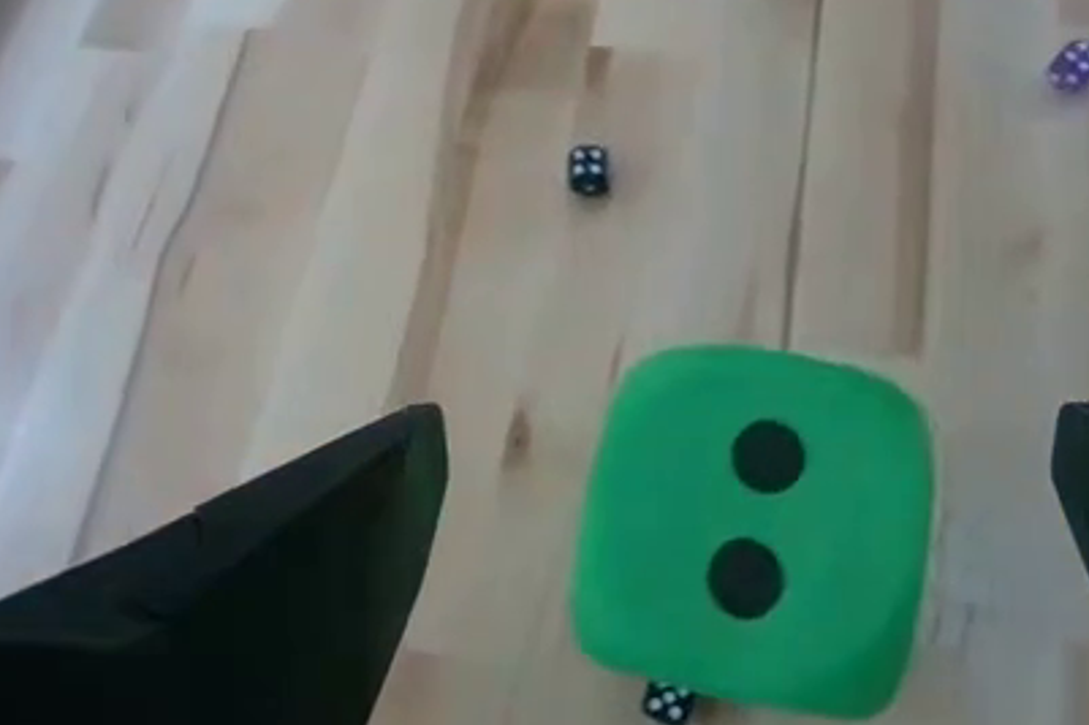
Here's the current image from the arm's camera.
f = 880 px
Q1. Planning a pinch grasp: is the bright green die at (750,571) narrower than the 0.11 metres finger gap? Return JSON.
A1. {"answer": true}

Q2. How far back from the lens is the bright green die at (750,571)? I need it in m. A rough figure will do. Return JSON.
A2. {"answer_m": 0.19}

